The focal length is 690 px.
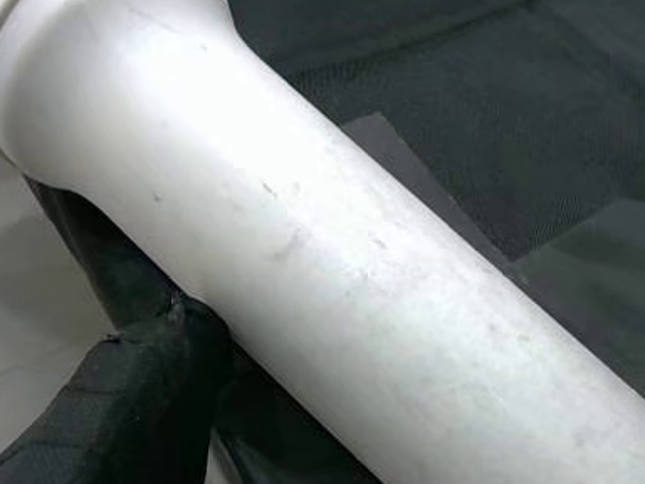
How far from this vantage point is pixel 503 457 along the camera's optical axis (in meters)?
0.081

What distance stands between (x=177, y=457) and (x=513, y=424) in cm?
4.0

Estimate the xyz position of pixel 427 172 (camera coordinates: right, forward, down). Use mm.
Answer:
(23, 148, -15)

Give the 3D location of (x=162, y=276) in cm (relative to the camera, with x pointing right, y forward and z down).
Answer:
(-2.4, 10.8, 0.5)

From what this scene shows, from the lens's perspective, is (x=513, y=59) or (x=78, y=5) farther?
(x=513, y=59)

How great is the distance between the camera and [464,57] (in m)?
0.172

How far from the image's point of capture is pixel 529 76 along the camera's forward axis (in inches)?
6.72

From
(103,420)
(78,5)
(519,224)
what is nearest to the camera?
(103,420)

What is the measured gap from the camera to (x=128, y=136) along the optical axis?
9.8 centimetres

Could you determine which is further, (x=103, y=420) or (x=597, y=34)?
(x=597, y=34)

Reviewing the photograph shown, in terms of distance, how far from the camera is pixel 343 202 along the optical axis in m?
0.092

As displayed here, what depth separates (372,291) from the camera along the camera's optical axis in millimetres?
88

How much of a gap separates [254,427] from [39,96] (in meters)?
0.055

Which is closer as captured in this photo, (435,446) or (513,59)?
(435,446)

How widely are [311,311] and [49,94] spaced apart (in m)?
0.047

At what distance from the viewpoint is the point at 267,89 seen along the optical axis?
9.9 cm

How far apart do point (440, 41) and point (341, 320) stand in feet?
0.359

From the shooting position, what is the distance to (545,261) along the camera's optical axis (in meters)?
0.137

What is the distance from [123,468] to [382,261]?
1.52 inches

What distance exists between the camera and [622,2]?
200 millimetres

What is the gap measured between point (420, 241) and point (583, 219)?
0.069 meters

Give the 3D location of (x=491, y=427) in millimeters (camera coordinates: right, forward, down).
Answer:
(21, 81, 23)

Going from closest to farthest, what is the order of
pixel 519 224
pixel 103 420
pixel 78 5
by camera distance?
pixel 103 420 < pixel 78 5 < pixel 519 224
